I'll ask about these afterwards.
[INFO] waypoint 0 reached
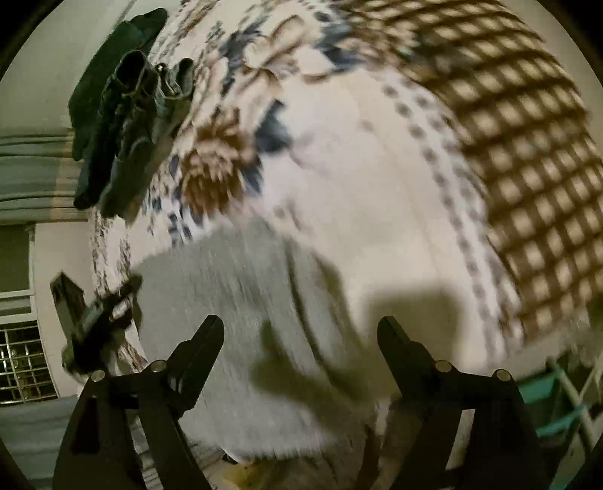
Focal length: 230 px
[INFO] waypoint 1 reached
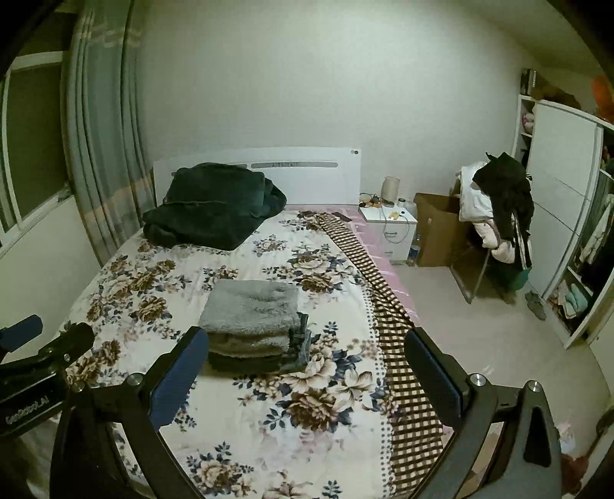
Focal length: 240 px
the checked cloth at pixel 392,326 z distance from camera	967 mm
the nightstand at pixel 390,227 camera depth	2035 mm
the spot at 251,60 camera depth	1475 mm
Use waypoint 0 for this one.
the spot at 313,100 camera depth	178 mm
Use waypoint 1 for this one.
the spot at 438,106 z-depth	1664 mm
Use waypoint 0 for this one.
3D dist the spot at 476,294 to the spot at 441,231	52 mm
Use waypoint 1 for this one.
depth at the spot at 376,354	858 mm
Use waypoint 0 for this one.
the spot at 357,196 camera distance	171 mm
